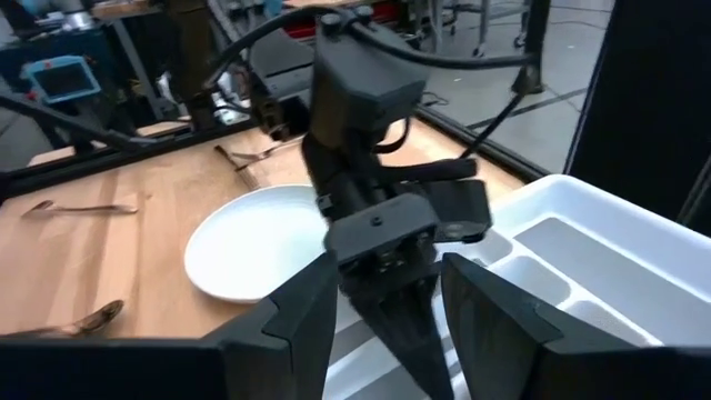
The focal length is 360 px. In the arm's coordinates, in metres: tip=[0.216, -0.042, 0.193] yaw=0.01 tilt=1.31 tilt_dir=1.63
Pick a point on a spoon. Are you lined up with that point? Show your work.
Spoon: pixel (84, 327)
Going straight down, the gripper lands: below the image
Offset right in the image: about -0.322 m
Offset up in the image: about 0.138 m
Image right, in the arm's axes = (cos(yaw), sin(yaw)) = (cos(0.01), sin(0.01)) = (1.000, 0.010)
Image up, in the arm's axes = (-sin(yaw), cos(yaw)) = (-0.010, 1.000)
Move = offset right * image right + offset up * image up = -0.322 * (1.000, 0.010) + 0.138 * (-0.010, 1.000) = (-0.323, 0.135) m
New position = tip + move = (0.216, -0.042) + (-0.323, 0.135) = (-0.107, 0.093) m
Length of the move = sqrt((-0.323)^2 + 0.135^2) = 0.350 m
Lined up (within 0.02 m)? 0.350 >= 0.02, so no
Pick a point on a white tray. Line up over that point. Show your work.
White tray: pixel (616, 265)
Going straight down, the gripper lands: below the image
Offset right in the image: about 0.211 m
Offset up in the image: about 0.172 m
Image right, in the arm's axes = (cos(yaw), sin(yaw)) = (cos(0.01), sin(0.01)) = (1.000, 0.010)
Image up, in the arm's axes = (-sin(yaw), cos(yaw)) = (-0.010, 1.000)
Move = offset right * image right + offset up * image up = 0.211 * (1.000, 0.010) + 0.172 * (-0.010, 1.000) = (0.209, 0.174) m
New position = tip + move = (0.216, -0.042) + (0.209, 0.174) = (0.425, 0.132) m
Length of the move = sqrt(0.209^2 + 0.174^2) = 0.272 m
Lined up before the move (within 0.02 m)? 0.272 >= 0.02, so no
